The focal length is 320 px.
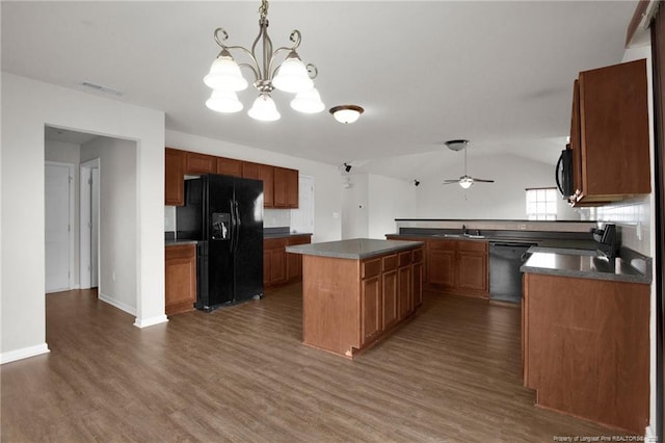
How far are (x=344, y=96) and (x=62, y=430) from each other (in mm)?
3323

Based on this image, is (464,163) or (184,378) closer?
(184,378)

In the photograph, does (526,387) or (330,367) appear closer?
(526,387)

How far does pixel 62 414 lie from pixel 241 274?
104 inches

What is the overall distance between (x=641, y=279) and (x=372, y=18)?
2.16 m

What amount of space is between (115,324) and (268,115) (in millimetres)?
3253

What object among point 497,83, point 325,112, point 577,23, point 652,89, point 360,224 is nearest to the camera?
point 652,89

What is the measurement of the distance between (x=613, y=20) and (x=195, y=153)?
4470 mm

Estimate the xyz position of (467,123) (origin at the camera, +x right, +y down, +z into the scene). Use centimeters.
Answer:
(177, -130, 423)

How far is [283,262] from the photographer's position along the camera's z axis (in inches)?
226

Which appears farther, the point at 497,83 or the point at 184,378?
the point at 497,83

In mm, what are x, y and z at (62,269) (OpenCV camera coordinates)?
(-4380, 785, 5215)

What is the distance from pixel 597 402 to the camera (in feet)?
6.31

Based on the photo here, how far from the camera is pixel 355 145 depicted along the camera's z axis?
555cm

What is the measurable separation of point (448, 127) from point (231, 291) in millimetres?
3756

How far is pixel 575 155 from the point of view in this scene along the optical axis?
6.80 feet

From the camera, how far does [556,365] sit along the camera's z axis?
2.04 m

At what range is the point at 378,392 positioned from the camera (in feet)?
7.43

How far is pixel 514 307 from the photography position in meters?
4.44

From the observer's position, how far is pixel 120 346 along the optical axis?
3037 millimetres

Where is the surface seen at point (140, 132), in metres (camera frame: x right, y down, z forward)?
(-2.14, -0.99, 3.59)

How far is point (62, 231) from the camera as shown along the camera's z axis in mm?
5199

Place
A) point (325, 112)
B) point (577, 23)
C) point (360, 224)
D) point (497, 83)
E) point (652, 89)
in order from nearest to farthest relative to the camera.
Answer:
point (652, 89)
point (577, 23)
point (497, 83)
point (325, 112)
point (360, 224)
